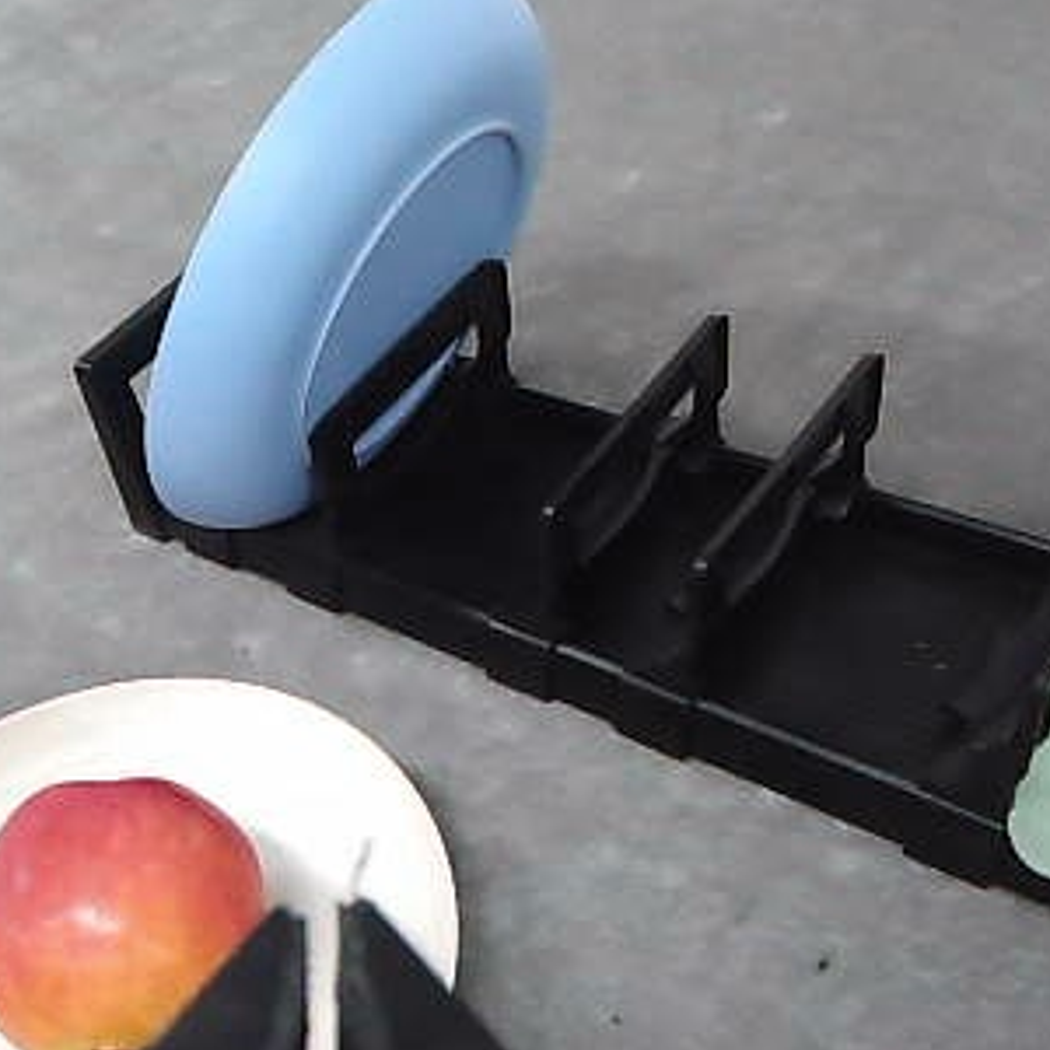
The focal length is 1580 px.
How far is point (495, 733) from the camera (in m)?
0.494
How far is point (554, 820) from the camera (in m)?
0.466
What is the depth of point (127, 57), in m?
0.892
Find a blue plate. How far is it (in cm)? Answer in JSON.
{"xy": [383, 180], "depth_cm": 44.1}
